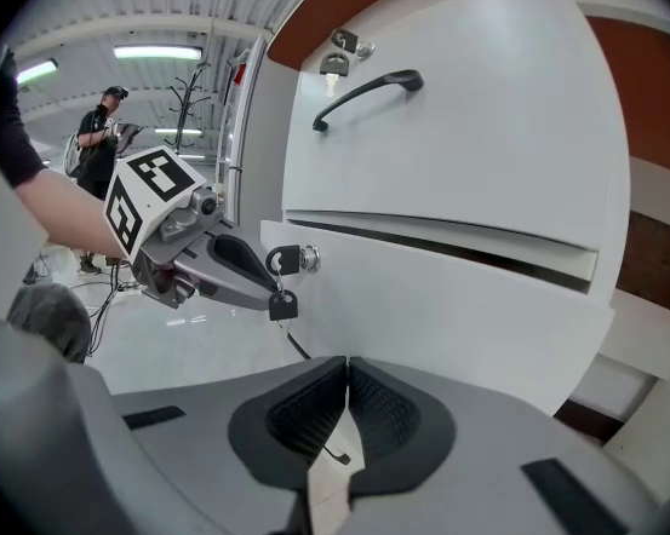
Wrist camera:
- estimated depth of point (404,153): 10.6 cm
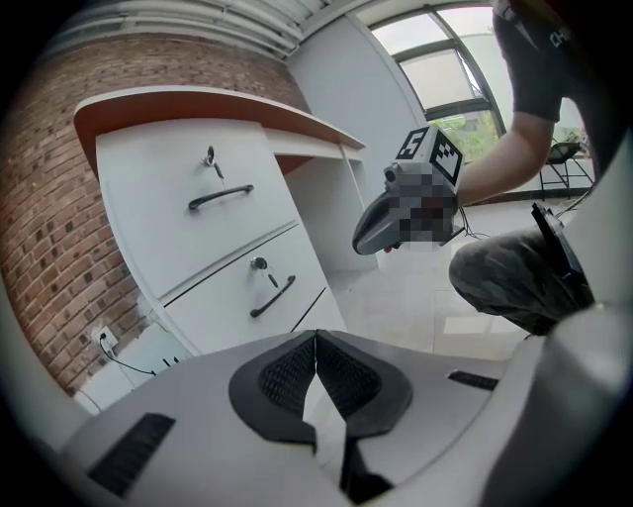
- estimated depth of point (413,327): 42.9 cm
